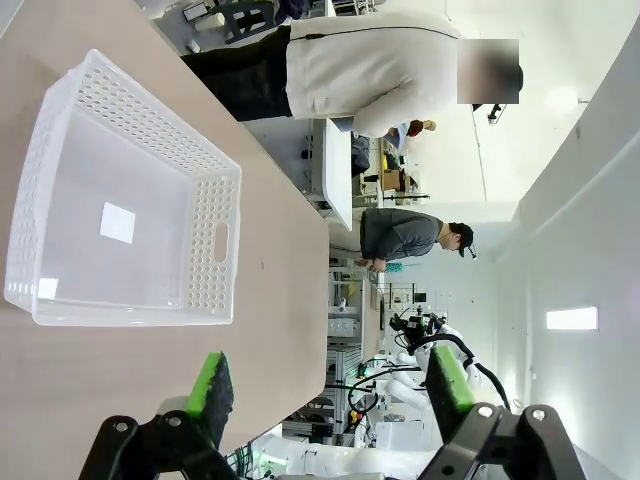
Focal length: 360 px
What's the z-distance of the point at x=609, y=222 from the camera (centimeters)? about 233.6 cm
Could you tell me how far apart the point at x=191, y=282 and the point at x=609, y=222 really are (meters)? about 3.275 m
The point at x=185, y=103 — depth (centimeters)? about 56.0 cm
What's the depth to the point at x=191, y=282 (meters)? about 0.493 m
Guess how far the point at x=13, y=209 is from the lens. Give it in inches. about 9.4 in
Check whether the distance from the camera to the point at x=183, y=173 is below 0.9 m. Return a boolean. true
